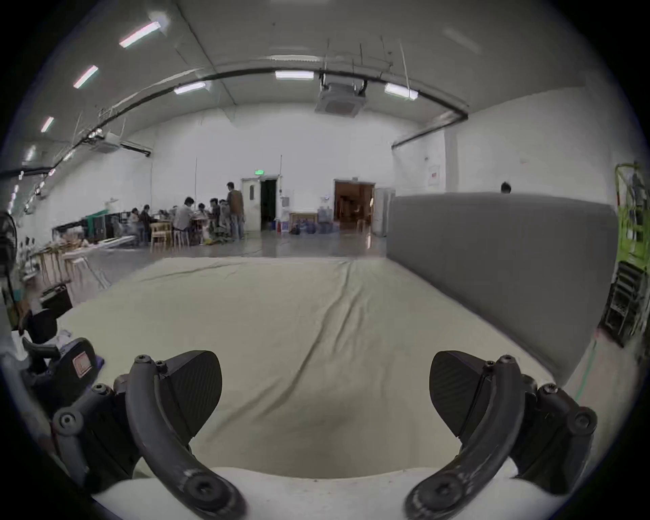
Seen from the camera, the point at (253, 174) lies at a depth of 635.3cm.
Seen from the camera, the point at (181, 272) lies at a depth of 100.8cm.
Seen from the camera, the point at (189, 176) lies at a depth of 587.5cm.
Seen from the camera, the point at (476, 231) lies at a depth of 60.8cm.
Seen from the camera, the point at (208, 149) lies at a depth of 575.4cm.
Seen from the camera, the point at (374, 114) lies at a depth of 623.9cm.
